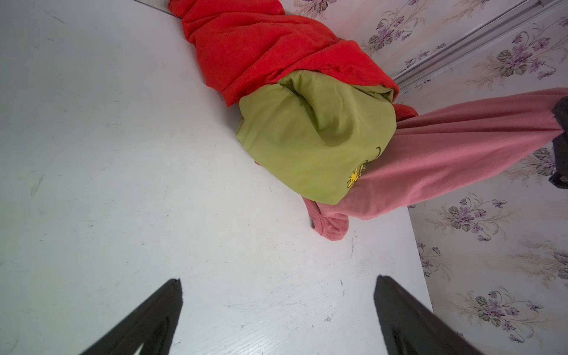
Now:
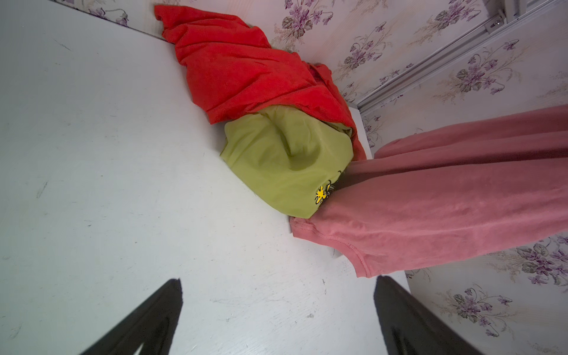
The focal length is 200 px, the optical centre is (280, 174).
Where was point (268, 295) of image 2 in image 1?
[284, 299]
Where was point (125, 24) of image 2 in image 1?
out of view
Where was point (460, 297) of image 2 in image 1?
[483, 299]
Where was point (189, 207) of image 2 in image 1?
[200, 204]
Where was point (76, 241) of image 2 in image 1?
[77, 244]
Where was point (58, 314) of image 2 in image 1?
[58, 325]
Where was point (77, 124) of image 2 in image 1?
[74, 109]
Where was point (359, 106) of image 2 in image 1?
hidden
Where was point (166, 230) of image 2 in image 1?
[176, 230]
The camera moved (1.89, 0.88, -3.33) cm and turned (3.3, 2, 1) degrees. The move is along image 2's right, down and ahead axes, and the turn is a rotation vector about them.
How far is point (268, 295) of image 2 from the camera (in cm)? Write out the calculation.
Same point in image 1: (284, 299)
Lens distortion: small, but non-square pixels can throw off triangulation
Depth by eye ≈ 32.1 cm
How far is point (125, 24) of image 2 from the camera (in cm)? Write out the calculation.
Same point in image 1: out of view, so can't triangulate
Depth by eye ≈ 31.4 cm
